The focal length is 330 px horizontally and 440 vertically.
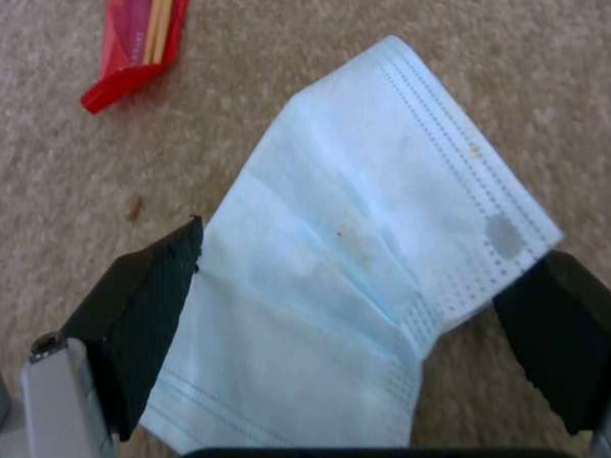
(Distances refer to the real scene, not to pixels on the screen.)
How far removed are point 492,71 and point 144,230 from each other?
183 mm

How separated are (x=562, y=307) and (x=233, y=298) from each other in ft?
0.367

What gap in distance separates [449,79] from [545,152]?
4.8 centimetres

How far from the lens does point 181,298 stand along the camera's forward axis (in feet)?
0.369

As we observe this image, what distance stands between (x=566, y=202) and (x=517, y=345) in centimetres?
5.9

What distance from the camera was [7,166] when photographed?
211mm

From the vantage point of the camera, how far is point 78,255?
181mm

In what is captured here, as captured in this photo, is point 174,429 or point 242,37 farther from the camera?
point 242,37

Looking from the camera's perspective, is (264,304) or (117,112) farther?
(117,112)

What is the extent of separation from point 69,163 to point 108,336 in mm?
172

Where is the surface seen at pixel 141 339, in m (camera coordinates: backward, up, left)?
(-0.085, -0.021, 0.042)

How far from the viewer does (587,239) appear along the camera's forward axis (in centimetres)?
12.3

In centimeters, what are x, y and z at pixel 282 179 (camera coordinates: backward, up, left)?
(-14.9, 1.7, 1.0)

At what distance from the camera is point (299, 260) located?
0.132 metres

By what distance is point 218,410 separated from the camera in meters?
0.130

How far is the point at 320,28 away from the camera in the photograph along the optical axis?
190 mm

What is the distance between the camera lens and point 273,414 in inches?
4.84

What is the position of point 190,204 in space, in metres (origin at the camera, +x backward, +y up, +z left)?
(-0.173, 0.010, 0.060)

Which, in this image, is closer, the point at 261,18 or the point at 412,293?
the point at 412,293

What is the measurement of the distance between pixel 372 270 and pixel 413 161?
0.036 meters

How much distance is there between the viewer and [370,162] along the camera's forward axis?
0.133m
